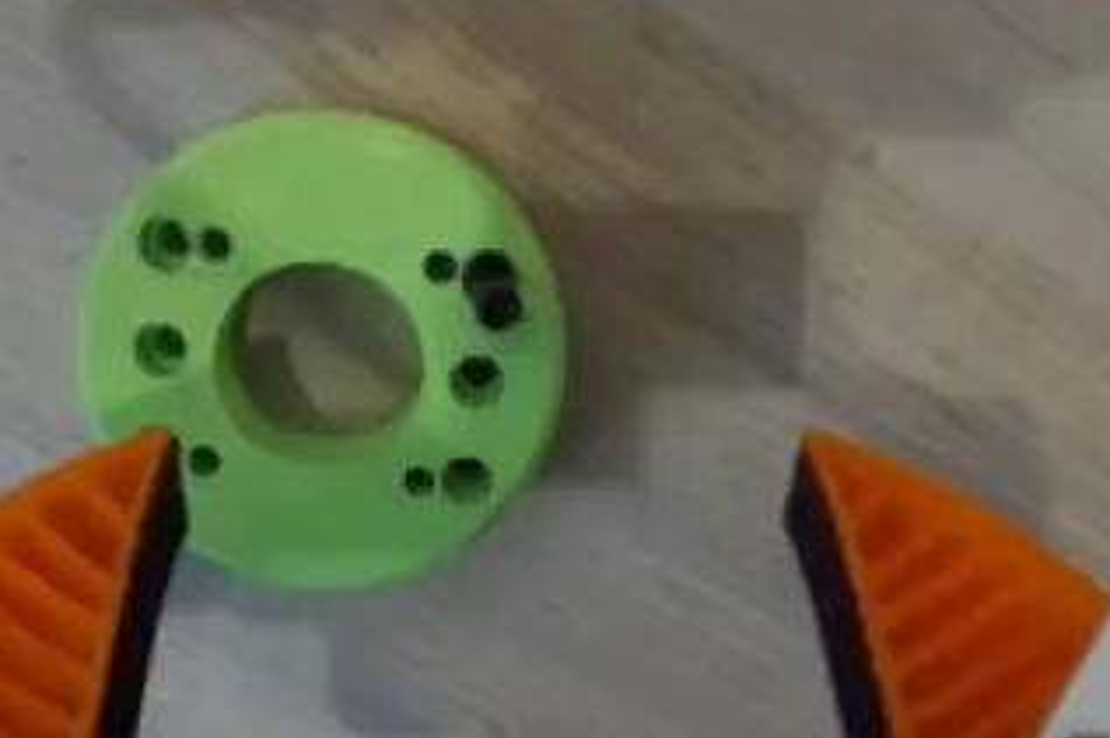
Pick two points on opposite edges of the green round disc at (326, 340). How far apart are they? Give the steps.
Physical size ~ 8.5 cm
Opposite edges: (174, 159), (482, 526)
Size in pixels = sqrt((482 - 174)**2 + (526 - 159)**2) = 479 px
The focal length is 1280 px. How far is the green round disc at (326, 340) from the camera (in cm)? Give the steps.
Depth = focal length * physical size / size in pixels = 1280 * 8.5 / 479 = 22.7 cm
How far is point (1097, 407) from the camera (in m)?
0.25
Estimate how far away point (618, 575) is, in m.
0.27
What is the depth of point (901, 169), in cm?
23.6
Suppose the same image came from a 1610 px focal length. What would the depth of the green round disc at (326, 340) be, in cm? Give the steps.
Depth = focal length * physical size / size in pixels = 1610 * 8.5 / 479 = 28.6 cm
